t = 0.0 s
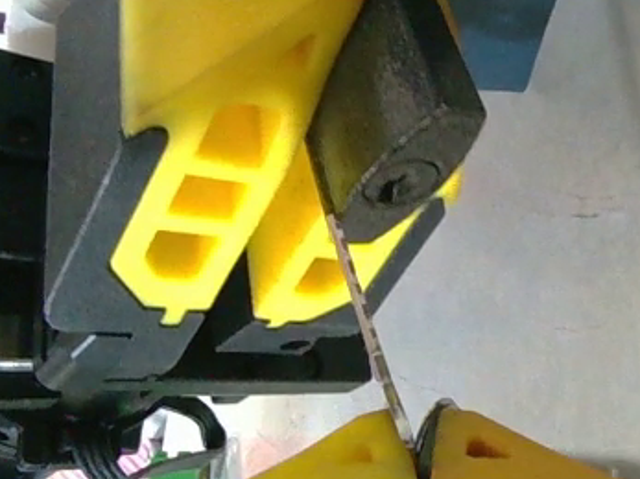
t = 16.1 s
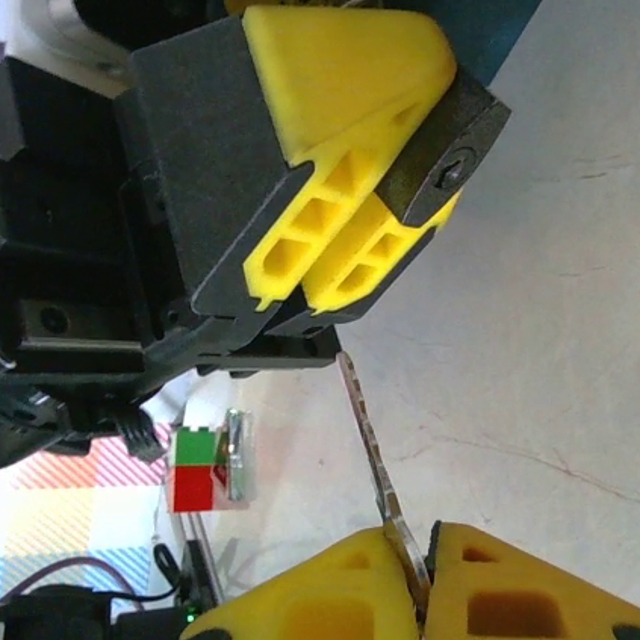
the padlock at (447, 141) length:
3.1 centimetres
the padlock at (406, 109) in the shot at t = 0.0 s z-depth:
9.0 centimetres
